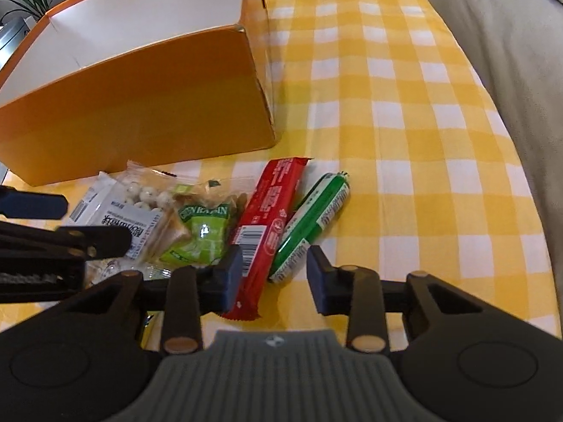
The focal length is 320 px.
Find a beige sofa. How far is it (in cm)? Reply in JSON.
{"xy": [537, 103], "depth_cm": 31.0}
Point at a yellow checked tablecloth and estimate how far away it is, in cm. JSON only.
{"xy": [387, 111], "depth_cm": 25.6}
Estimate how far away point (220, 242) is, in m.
0.18
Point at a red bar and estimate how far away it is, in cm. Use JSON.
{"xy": [268, 214], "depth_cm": 19.3}
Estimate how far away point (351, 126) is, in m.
0.25
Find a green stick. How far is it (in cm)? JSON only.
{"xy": [310, 222], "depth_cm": 19.6}
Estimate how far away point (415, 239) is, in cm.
19.4
